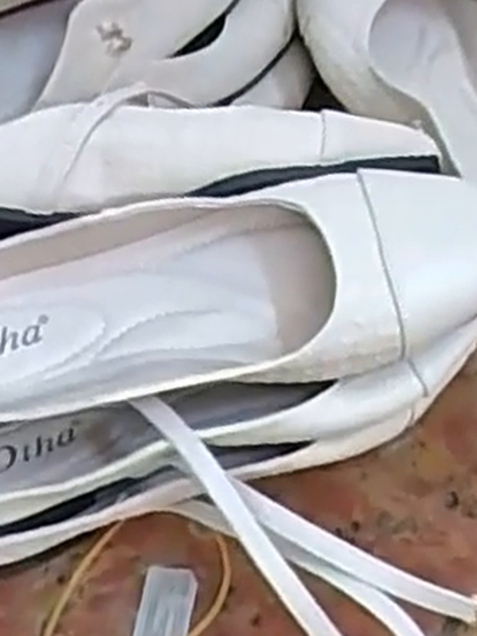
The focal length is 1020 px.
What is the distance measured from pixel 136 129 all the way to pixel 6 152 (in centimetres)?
5.1

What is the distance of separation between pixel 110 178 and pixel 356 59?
0.142 m

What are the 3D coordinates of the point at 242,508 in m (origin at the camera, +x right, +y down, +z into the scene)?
(0.001, 0.063, 0.337)

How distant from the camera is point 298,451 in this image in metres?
0.379

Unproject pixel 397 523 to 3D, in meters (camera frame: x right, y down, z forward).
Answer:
(0.062, 0.080, 0.393)

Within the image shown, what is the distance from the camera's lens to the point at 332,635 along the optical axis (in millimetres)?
342

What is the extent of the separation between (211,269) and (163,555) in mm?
113

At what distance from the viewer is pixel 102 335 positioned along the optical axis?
0.386 m

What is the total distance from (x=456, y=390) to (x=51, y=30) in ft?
0.874

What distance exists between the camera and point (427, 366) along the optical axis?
367 mm

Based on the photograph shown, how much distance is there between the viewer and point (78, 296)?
39.2cm

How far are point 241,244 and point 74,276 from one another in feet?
0.211

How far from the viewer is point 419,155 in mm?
407

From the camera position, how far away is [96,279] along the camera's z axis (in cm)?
39.2

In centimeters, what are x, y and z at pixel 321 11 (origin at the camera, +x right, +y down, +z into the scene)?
(4.0, -14.4, 48.7)

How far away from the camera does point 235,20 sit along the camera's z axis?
1.654ft

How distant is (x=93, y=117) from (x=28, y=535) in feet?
0.534

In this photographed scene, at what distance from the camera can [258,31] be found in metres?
0.518
